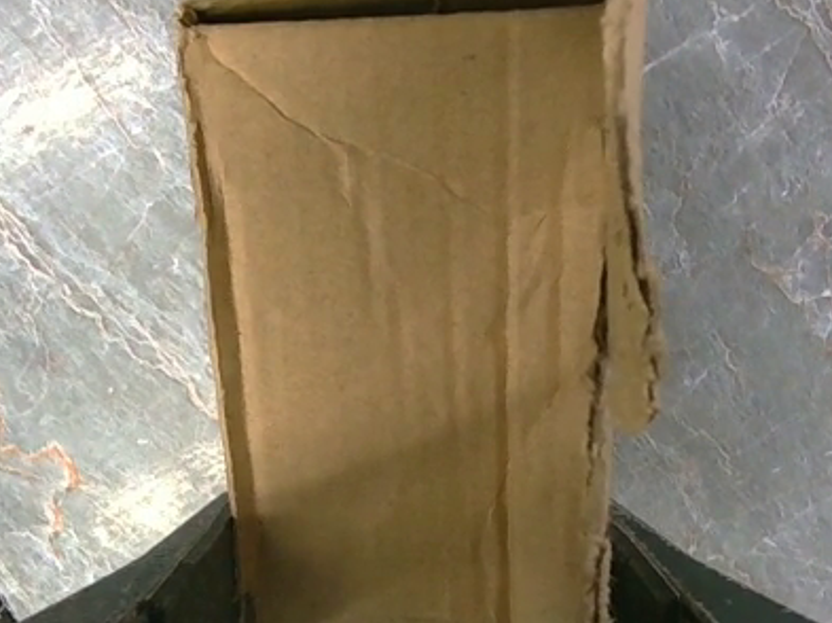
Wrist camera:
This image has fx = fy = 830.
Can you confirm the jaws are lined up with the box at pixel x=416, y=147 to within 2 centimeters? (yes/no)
no
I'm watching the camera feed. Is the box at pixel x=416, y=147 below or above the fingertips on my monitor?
above
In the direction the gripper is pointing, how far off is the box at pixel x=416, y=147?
~0.8 inches
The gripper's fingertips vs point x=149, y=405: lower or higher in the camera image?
lower
